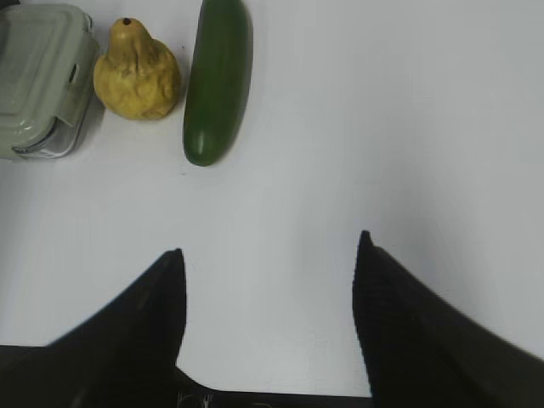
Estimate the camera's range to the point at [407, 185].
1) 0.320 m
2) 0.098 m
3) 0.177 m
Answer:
1) 0.320 m
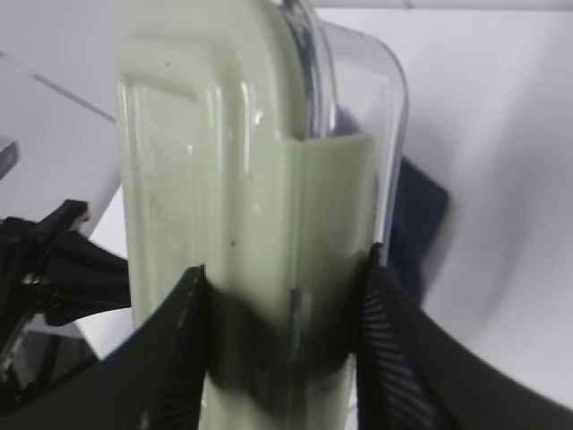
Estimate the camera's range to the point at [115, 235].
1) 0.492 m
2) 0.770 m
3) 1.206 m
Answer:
2) 0.770 m
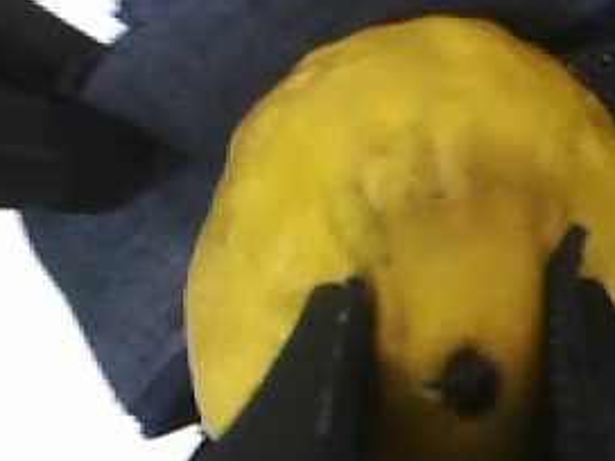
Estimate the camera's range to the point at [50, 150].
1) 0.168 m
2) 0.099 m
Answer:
1) 0.168 m
